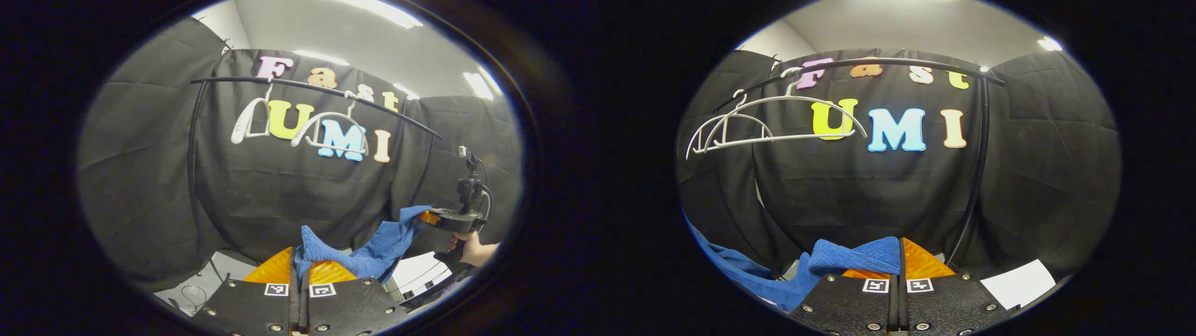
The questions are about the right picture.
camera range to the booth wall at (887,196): 91 centimetres
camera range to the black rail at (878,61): 21 centimetres
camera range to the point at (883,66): 81 centimetres
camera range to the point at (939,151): 93 centimetres
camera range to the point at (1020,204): 57 centimetres
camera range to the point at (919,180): 94 centimetres
